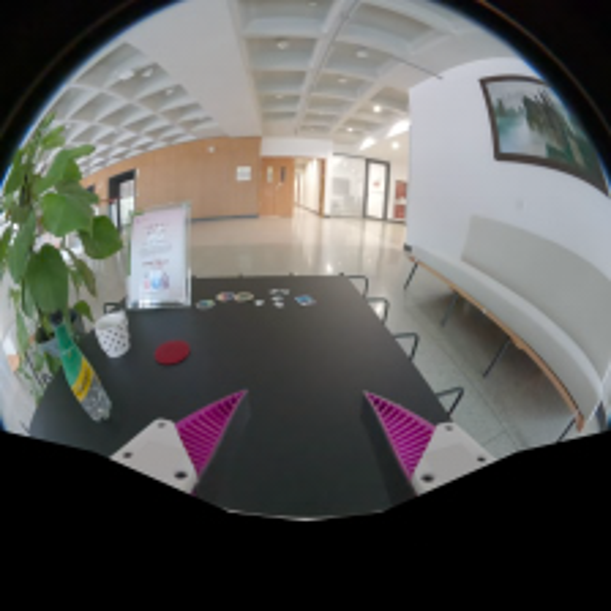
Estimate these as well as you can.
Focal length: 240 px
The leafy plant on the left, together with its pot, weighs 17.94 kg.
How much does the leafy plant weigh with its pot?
The leafy plant and its pot weigh 17.94 kg.
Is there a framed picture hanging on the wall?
Yes, a framed picture hangs on the white wall on the right.
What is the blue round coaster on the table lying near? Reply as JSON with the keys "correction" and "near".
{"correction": "The round flat item on the table is red, not blue.", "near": "the white cup"}
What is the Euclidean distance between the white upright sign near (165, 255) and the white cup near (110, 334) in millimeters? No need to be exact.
337 mm.
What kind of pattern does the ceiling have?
The ceiling has a grid pattern of recessed panels.
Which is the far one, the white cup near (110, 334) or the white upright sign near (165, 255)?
The white upright sign.
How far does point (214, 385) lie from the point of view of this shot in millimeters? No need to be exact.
402 mm.
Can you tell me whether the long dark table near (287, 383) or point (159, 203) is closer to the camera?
The long dark table near (287, 383).
